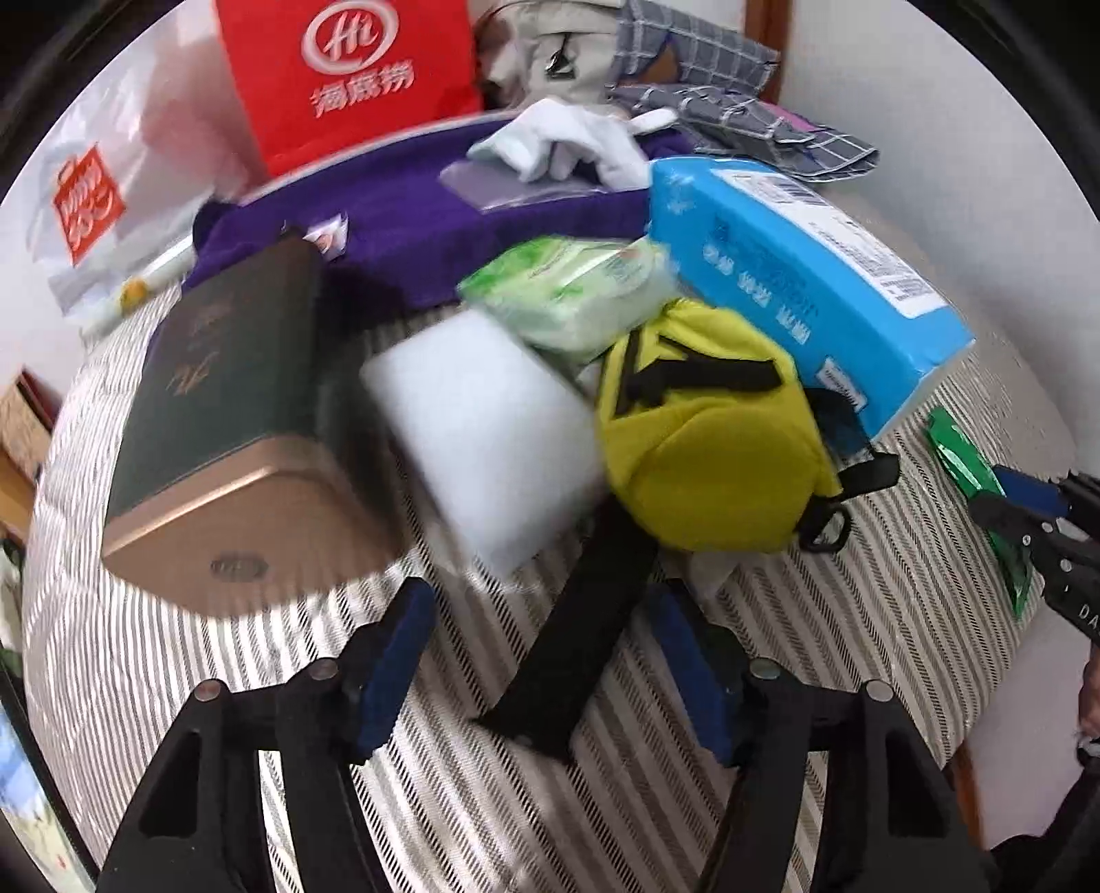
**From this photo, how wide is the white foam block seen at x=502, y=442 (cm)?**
4.9 cm.

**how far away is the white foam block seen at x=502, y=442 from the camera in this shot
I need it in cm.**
11.0 cm.

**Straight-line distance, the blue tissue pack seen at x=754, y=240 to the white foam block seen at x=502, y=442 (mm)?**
127 mm.

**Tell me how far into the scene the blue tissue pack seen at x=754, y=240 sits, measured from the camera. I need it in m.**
0.131 m.

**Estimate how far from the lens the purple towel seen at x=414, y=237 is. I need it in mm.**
155 mm.

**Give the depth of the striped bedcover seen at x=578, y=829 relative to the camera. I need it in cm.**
8.8 cm.

